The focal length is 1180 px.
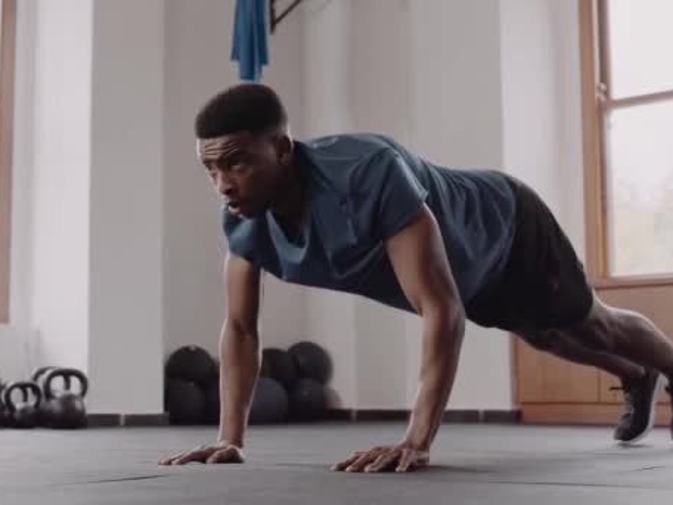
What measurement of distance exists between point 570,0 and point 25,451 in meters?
4.03

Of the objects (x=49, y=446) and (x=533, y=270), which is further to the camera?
(x=49, y=446)

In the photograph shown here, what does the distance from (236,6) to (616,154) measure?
6.95 feet

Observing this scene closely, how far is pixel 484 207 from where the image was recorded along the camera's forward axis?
2.62 m

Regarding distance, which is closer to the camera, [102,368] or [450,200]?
[450,200]

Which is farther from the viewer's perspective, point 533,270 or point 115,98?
point 115,98

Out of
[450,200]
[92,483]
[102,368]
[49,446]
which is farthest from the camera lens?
[102,368]

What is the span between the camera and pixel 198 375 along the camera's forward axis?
608 centimetres

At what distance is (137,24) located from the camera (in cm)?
592

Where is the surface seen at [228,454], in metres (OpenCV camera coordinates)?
(-0.22, 0.42, 2.45)

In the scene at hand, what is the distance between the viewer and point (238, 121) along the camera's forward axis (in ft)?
7.08

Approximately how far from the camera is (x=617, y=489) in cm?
188

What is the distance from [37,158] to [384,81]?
6.56ft

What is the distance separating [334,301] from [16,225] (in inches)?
73.4

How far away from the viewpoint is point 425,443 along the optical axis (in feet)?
7.23

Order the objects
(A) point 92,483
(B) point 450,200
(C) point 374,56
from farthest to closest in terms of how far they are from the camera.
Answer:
(C) point 374,56 → (B) point 450,200 → (A) point 92,483

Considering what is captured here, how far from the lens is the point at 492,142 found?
6005 mm

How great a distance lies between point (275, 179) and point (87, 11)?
3.85m

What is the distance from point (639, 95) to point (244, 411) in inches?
161

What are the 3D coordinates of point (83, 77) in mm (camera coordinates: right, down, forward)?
(-1240, -857, 5775)

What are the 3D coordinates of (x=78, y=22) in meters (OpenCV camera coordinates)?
(-1.27, -1.14, 5.84)

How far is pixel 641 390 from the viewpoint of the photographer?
3222mm

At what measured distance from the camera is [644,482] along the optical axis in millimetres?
2041
